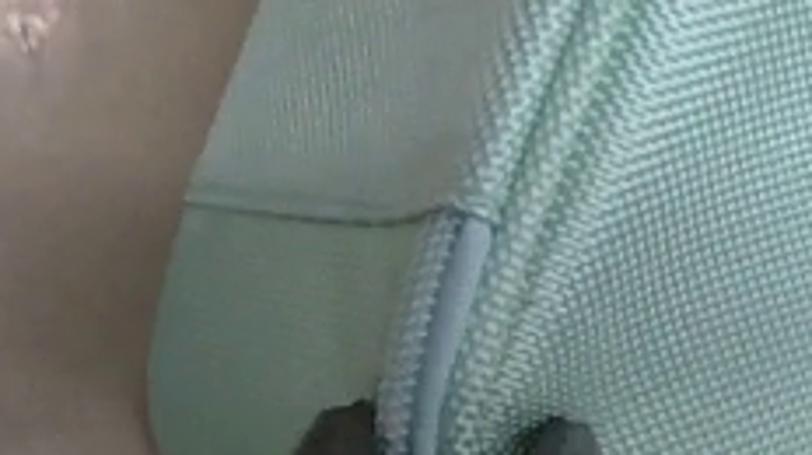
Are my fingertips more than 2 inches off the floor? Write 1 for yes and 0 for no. 1
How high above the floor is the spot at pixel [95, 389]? 0.0 inches
